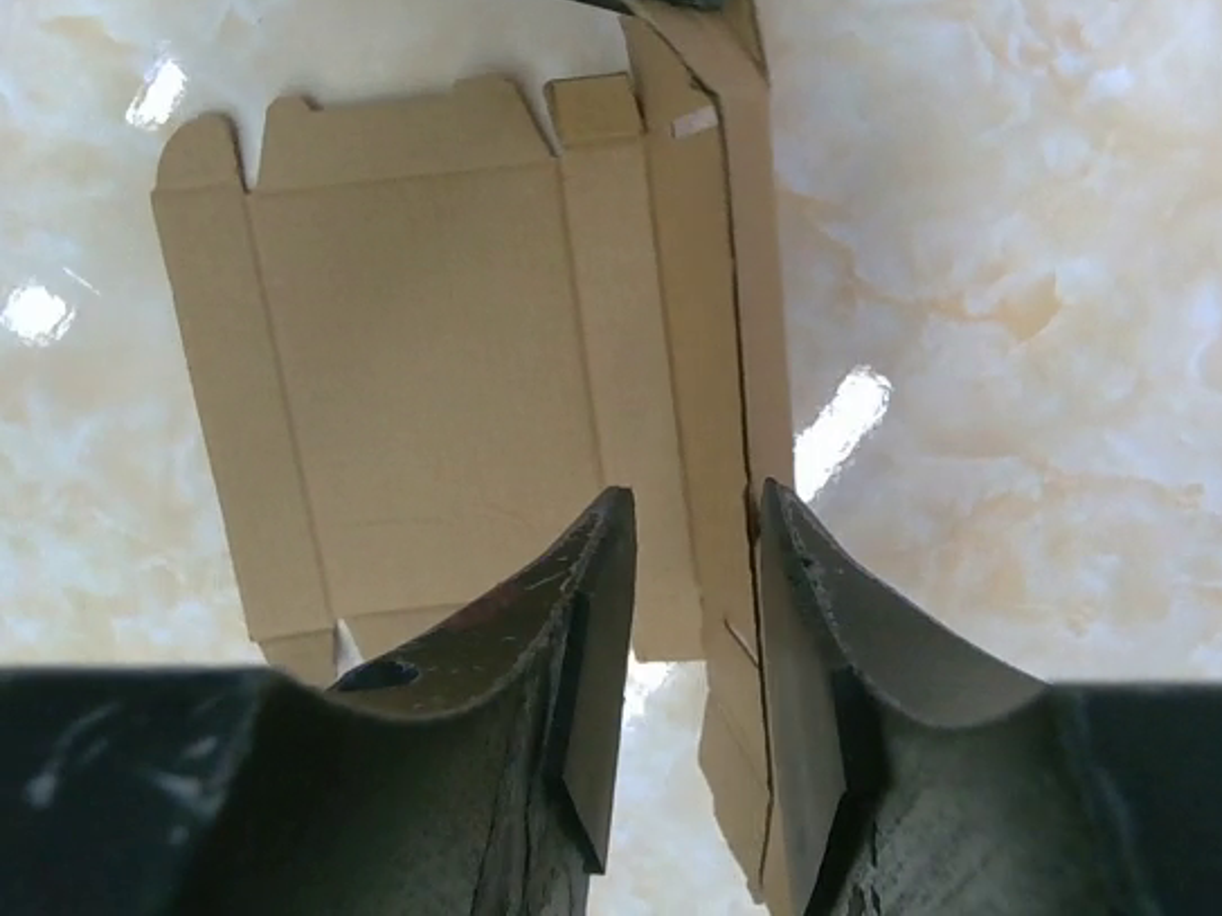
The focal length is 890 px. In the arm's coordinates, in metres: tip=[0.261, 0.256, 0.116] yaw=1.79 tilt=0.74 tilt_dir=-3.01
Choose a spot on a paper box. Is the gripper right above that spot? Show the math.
Paper box: at (406, 356)
Going straight down, the gripper lands at: (676, 407)
Error right in the image ≈ -0.075 m
Error up in the image ≈ 0.014 m
Image right, in the arm's axes = (cos(yaw), sin(yaw)) = (cos(1.79), sin(1.79)) = (-0.217, 0.976)
Image up, in the arm's axes = (-sin(yaw), cos(yaw)) = (-0.976, -0.217)
Move = error right · image right + error up · image up = -0.075 · (-0.217, 0.976) + 0.014 · (-0.976, -0.217) = (0.003, -0.076) m
Goal = tip + move = (0.261, 0.256) + (0.003, -0.076) = (0.264, 0.180) m
Length of the move = √(0.003² + (-0.076)²) = 0.076 m
Lined up (within 0.02 m)? 0.076 ≥ 0.02, so no
